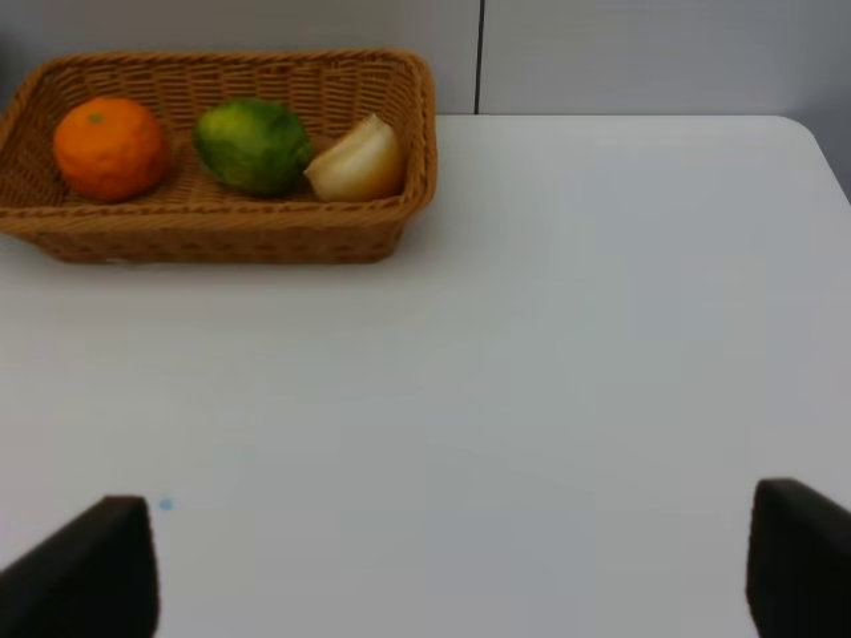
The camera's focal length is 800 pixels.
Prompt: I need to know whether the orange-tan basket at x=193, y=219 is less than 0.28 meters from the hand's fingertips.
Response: Nope

